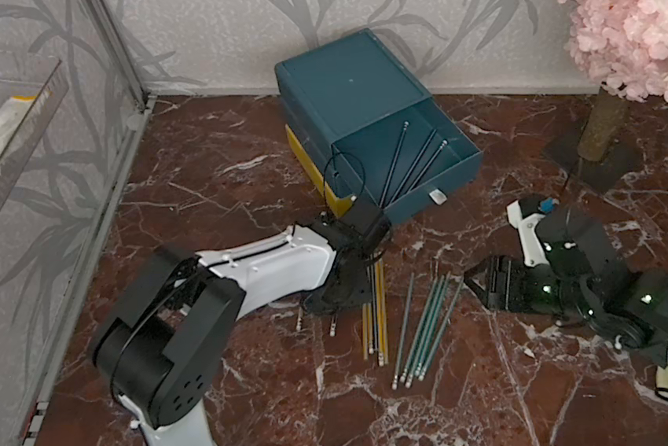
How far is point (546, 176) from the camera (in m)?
1.102
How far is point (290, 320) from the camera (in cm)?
91.7
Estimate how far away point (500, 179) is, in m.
1.092
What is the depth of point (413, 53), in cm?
120.6
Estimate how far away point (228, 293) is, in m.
0.487
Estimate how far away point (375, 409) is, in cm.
83.2
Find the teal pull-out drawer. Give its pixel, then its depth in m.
(403, 160), 0.925 m
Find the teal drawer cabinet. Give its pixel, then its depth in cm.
(333, 90), 93.5 cm
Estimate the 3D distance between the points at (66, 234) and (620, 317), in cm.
91.0
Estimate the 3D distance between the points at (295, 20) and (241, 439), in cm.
73.3
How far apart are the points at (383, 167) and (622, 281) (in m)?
0.403
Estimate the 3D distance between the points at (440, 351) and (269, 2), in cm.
69.9
